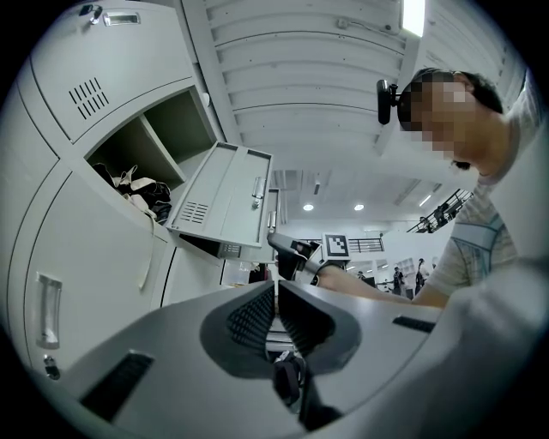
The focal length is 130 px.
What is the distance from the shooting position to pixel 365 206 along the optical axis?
17.943ft

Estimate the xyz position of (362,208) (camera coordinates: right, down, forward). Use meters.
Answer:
(4.206, -0.528, 5.628)

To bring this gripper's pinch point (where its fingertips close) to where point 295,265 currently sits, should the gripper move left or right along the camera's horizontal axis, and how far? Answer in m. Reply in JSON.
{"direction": "right", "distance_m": 0.039}

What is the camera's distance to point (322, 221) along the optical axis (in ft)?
22.140

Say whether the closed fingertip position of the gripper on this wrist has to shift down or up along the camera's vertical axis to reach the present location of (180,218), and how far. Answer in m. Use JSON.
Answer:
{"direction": "up", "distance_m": 0.057}

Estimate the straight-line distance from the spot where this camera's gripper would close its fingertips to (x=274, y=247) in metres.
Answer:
0.203

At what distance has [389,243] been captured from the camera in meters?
5.671

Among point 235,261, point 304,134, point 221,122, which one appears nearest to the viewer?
point 235,261

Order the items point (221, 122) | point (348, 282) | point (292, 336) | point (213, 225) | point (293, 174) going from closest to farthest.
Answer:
point (292, 336) < point (348, 282) < point (213, 225) < point (221, 122) < point (293, 174)

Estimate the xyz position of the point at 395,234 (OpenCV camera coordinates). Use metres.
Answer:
(6.285, 0.788, 5.342)

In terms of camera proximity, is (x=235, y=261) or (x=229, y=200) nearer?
(x=229, y=200)

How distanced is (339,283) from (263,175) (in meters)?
0.426

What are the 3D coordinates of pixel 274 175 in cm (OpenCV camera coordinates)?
(-5.2, -168.3, 475.2)

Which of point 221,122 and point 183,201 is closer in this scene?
point 183,201

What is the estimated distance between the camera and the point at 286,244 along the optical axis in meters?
0.294

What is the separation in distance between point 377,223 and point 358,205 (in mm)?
2168

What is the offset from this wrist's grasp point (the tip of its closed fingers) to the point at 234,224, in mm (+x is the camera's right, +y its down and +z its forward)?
(-125, -40, 244)

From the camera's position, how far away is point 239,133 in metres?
1.429

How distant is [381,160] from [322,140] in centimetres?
83.2

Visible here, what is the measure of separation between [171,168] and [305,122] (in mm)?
1510

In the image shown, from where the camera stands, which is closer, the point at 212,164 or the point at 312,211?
the point at 212,164

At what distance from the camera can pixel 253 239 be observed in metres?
0.352

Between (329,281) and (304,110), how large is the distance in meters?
1.625

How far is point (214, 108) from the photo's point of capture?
0.985 metres

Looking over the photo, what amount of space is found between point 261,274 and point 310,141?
220.3cm

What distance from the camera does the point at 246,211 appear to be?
0.385 meters

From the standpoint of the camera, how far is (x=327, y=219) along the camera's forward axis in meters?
6.717
